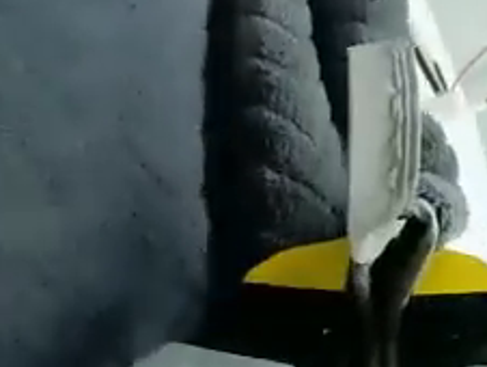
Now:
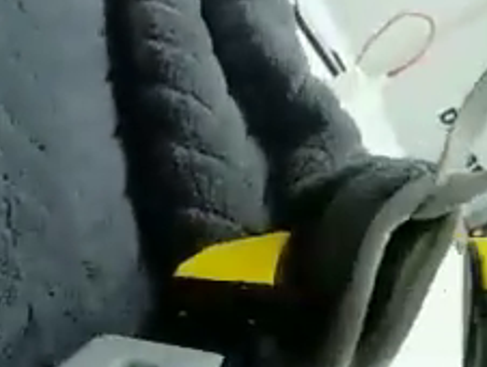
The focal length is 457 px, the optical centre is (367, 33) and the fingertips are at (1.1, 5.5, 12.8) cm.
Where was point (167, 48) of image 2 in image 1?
[272, 69]
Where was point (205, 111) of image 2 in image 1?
[304, 138]
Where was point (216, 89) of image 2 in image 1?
[318, 117]
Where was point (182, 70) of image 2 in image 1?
[285, 94]
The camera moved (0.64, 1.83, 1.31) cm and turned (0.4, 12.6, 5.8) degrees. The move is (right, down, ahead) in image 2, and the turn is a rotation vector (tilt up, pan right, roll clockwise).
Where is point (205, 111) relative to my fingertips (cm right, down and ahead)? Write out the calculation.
Same point in image 1: (304, 138)
Lens distortion: large, but it mostly cancels out here
Without the rotation = (304, 138) rotated by (-0.4, -12.6, -5.8) degrees = (209, 159)
Disparity in y = 159 - 111 = 48 px
Pixels from centre = 159 - 33 = 126 px
Depth = (focal length * move down - pixels from centre * move ahead) / disparity = (457 * 1.83 - 126 * 1.31) / 48 = (836.31 - 165.06) / 48 = 671.25 / 48 = 14.0 cm
Right of the camera ~ -5.2 cm
Down from the camera ~ 2.5 cm
From the fingertips = (right, down, depth) - fingertips = (-5.2, 2.5, 14.0) - (1.1, 5.5, 12.8) = (-6.3, -3.0, 1.2) cm
Would closing now pinch that exact spot? no
